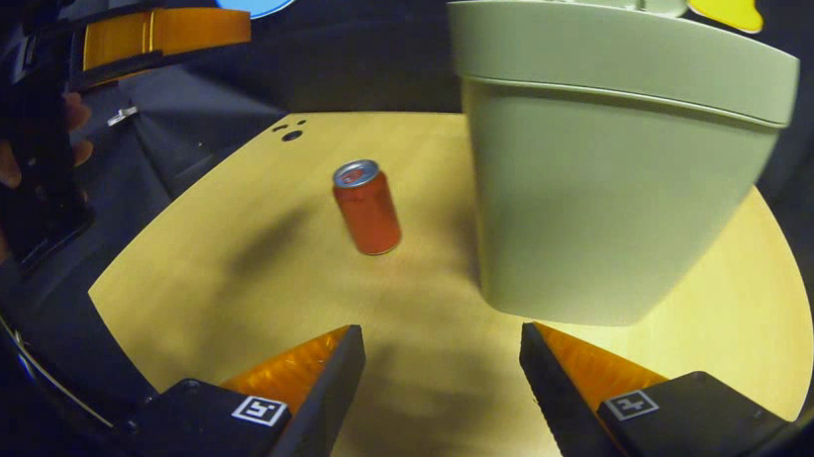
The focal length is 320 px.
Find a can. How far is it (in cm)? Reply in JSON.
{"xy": [359, 182], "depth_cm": 31.6}
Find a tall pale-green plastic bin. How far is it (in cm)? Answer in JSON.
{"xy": [628, 101], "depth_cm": 12.3}
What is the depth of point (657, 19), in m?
0.089
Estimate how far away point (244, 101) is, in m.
0.769
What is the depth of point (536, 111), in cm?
14.6
